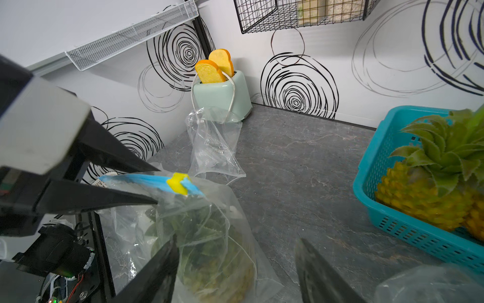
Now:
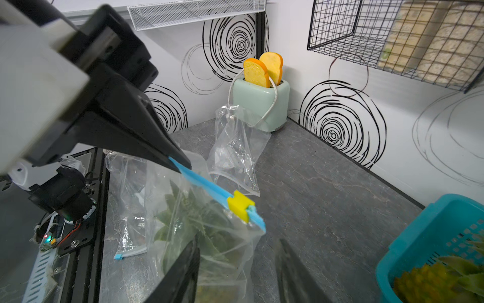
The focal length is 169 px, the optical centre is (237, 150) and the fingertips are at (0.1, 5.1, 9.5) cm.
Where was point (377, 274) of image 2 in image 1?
[357, 195]
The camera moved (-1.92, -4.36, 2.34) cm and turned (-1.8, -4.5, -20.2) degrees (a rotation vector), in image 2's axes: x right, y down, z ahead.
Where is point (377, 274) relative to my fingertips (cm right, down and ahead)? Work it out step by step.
Match in image 1: (357, 195)
Lens distortion: small, but non-square pixels can throw off triangulation
Estimated depth ≈ 23.5 cm
Right of the camera ≈ 19.7 cm
Down from the camera ≈ 16.1 cm
From the fingertips = (right, down, depth) − fingertips = (19.7, 16.1, 23.5) − (0.1, 5.1, 9.5) = (19.6, 11.0, 14.0) cm
Between the fingers? no
